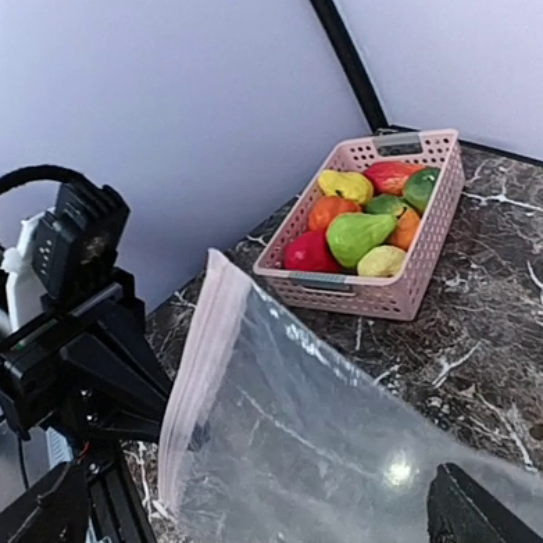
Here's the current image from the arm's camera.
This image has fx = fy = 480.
the pink basket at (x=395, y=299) horizontal side vs hand:
right
remaining stroke from the gripper tips to the pink basket:
37.4 cm
